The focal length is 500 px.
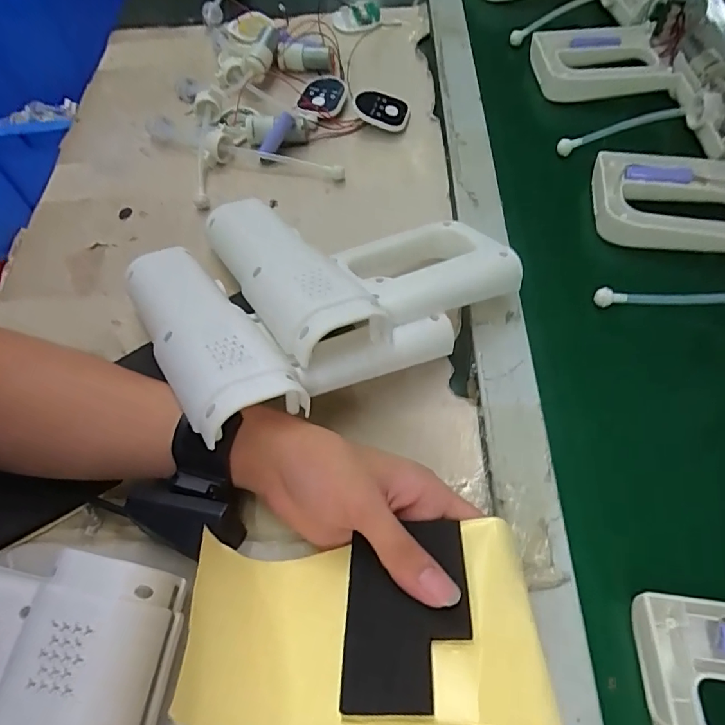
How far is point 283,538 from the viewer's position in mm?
326

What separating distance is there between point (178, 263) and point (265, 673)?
0.970 feet

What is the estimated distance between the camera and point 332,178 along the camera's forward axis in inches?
19.41

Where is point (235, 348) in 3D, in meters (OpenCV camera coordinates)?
(-0.077, -0.008, 0.303)

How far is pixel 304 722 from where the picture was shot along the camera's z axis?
0.215 meters

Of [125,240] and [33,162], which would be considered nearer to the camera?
[125,240]

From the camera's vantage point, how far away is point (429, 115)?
20.67 inches

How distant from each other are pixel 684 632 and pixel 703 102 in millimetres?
432

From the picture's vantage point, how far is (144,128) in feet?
1.734

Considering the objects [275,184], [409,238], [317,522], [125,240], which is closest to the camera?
[317,522]

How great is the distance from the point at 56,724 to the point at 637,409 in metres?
0.438

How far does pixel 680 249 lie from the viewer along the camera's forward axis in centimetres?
40.9

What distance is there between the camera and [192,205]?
463 millimetres

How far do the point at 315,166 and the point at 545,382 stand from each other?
297 millimetres

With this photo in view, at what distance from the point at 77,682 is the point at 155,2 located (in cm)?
79.2

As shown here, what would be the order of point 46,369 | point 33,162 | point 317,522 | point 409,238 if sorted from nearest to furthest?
point 317,522, point 46,369, point 409,238, point 33,162

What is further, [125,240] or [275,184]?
[275,184]

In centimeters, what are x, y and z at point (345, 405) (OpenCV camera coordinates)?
(-1.2, 3.1, 36.4)

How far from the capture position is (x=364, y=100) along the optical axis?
52.0 centimetres

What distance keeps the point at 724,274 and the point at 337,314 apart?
302mm

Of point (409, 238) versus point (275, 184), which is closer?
point (409, 238)

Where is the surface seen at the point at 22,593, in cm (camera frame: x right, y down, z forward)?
(-18.0, 12.2, 26.6)

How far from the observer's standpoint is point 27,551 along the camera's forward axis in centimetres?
32.5
